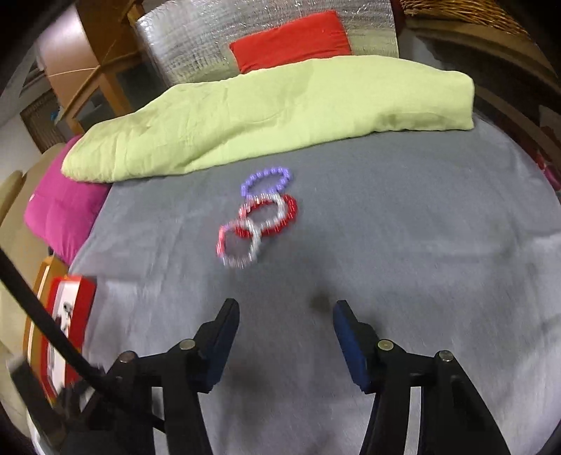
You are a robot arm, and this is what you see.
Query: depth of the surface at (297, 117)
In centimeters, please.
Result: It's 27.5 centimeters away.
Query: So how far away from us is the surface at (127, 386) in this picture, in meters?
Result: That's 0.048 meters.
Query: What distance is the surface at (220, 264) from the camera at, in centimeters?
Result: The surface at (220, 264) sits about 20.2 centimeters away.
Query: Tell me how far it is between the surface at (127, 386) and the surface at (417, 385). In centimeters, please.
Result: Approximately 10.9 centimeters.
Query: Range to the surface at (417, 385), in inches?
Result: Its depth is about 2.4 inches.
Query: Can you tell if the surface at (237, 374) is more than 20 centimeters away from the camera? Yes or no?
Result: No.
